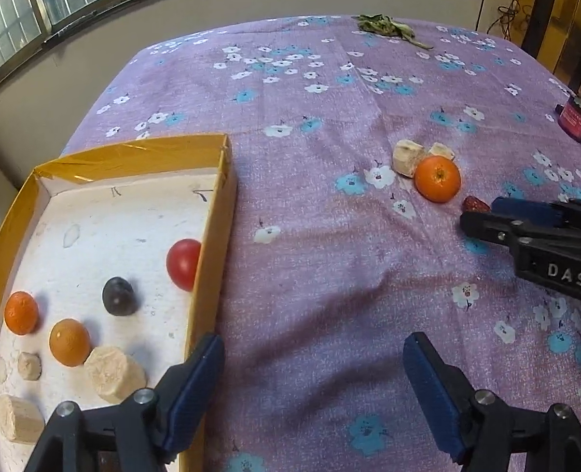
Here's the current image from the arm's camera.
pixel (377, 177) depth estimate:
22 cm
pixel (459, 51) → pixel (363, 72) length:
25 cm
3D distance between pixel (249, 202) and pixel (244, 163):
5 cm
pixel (136, 198) depth estimate:
23 cm
nearer item, pixel (222, 17) vs pixel (459, 51):
pixel (459, 51)
pixel (244, 163) camera depth:
25 cm
camera depth of pixel (249, 202):
22 cm
